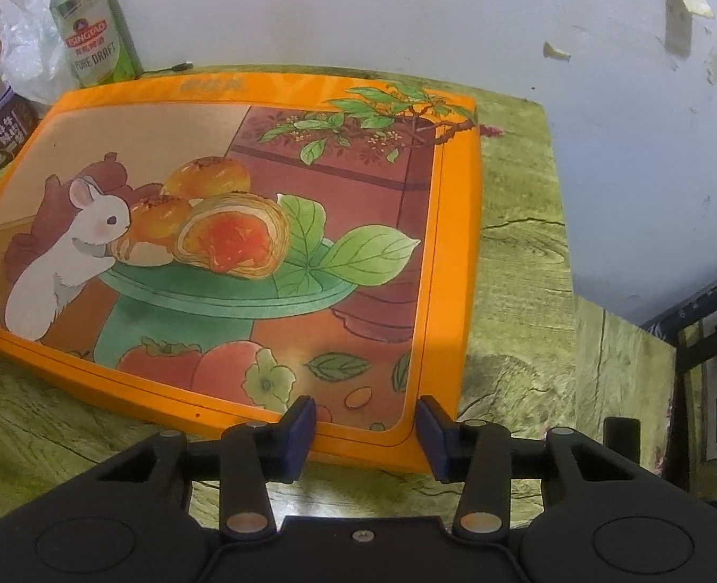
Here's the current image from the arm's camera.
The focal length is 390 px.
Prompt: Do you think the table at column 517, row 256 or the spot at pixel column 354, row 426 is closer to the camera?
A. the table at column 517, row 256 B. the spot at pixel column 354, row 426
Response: B

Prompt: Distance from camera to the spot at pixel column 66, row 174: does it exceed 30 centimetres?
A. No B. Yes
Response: A

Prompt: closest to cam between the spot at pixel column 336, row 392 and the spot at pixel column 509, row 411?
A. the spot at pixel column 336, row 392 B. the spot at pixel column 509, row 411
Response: A

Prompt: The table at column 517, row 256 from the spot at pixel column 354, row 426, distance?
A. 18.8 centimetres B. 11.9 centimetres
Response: A

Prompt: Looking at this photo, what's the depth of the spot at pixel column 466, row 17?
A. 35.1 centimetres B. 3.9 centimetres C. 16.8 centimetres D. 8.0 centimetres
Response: A

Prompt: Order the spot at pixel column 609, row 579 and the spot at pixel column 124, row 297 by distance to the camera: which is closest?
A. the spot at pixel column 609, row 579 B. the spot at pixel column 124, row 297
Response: A

